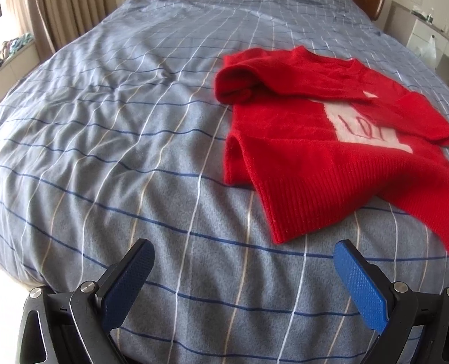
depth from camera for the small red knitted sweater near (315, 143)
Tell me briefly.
The small red knitted sweater near (315, 143) sits about 6.8 in away.
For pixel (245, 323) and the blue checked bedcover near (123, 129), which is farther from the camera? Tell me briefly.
That's the blue checked bedcover near (123, 129).
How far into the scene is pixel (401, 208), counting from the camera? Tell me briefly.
About 6.5 in.
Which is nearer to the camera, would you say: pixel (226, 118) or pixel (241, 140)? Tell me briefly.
Pixel (241, 140) is in front.
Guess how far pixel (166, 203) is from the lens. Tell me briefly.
The depth is 6.8 in.
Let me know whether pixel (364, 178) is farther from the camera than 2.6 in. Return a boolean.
true
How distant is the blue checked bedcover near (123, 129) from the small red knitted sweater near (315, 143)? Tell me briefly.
8.2 in or so.
